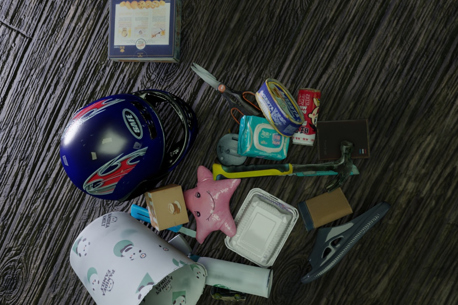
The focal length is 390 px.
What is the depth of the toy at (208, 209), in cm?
96.3
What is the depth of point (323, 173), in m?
0.943
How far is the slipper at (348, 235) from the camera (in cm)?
90.4
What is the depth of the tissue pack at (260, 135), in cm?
91.8
